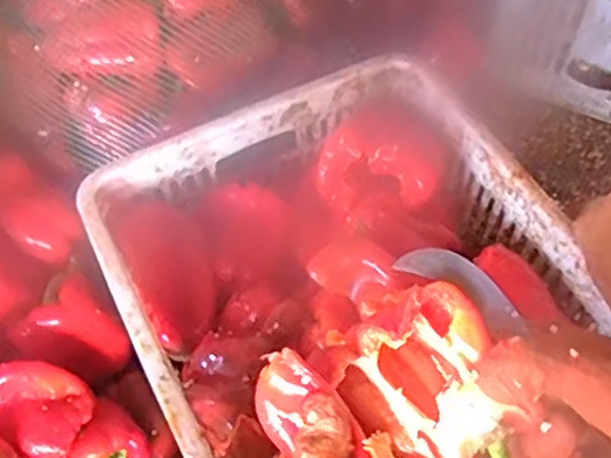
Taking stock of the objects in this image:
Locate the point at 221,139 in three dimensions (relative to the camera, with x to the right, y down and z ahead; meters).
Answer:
(-0.078, -0.081, 0.649)

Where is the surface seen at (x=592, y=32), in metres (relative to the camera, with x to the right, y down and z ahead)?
(0.357, -0.242, 0.886)

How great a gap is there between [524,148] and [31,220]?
2.086 ft

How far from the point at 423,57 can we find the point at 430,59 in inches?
0.60

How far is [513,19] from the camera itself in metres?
0.918

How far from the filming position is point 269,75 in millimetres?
767

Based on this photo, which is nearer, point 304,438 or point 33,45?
point 304,438

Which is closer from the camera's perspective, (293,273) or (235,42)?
(293,273)

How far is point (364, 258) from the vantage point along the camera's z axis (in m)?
0.572

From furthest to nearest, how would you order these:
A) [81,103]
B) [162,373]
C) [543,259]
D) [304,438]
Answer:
[81,103] > [543,259] > [162,373] > [304,438]

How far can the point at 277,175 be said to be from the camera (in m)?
0.703

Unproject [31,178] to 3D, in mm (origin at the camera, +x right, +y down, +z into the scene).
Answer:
(-266, -48, 679)

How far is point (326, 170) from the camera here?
63.6 centimetres

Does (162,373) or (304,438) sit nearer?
(304,438)

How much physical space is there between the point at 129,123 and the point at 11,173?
0.430 ft

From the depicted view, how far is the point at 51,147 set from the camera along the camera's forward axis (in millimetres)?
718

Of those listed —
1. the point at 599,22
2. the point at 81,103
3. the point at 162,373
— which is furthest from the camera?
the point at 599,22

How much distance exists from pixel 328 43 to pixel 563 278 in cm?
39.2

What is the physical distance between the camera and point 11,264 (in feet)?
2.114

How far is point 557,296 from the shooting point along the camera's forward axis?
586mm

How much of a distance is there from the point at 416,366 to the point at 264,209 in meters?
0.315

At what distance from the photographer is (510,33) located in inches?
36.68

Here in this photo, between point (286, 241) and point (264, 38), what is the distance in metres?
0.244
